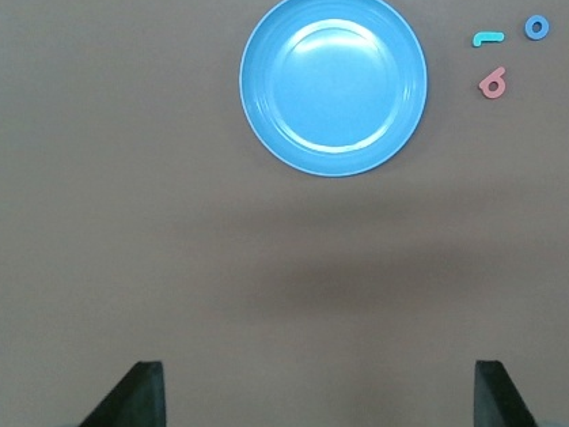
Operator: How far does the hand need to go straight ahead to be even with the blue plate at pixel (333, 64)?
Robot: about 418mm
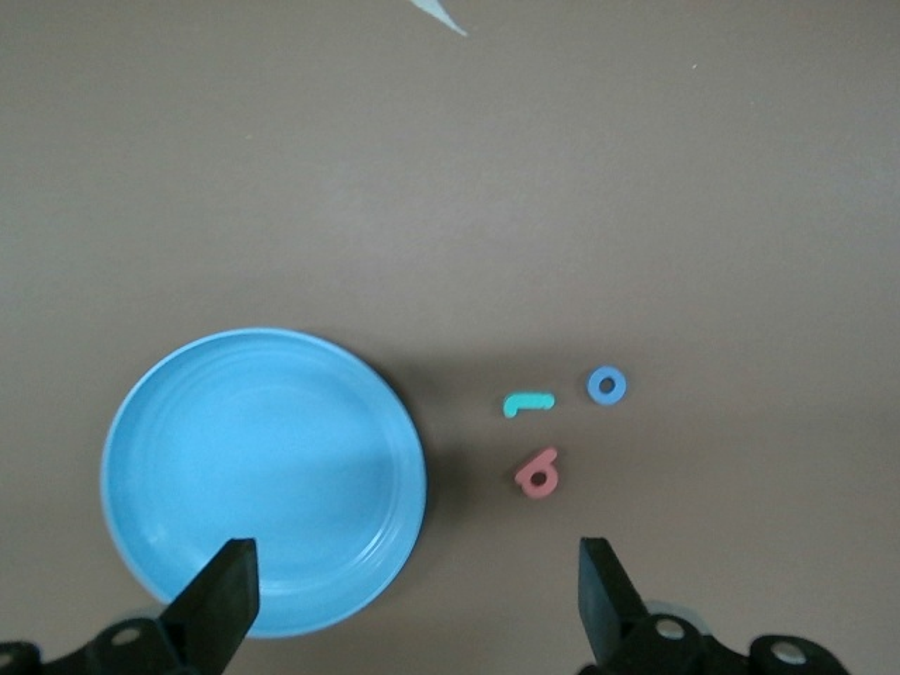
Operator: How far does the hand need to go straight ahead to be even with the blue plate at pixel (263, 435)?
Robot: about 187mm
